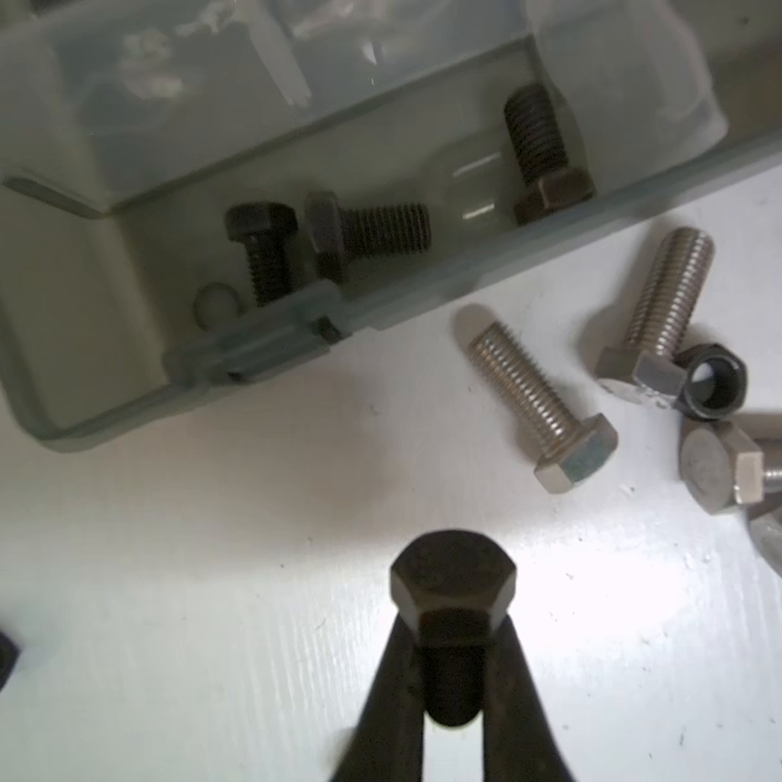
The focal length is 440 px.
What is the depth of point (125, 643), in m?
0.142
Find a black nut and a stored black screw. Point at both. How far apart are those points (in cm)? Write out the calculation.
Black nut: pixel (711, 397), depth ≈ 13.7 cm
Stored black screw: pixel (350, 234), depth ≈ 12.3 cm
Difference across the image ≈ 11.8 cm
Depth difference = 13.7 - 12.3 = 1.4 cm
Straight-line distance = √(difference across the image² + depth difference²) = √(11.8² + 1.4²) = 11.9 cm
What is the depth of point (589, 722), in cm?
14.8
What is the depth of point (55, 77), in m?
0.089
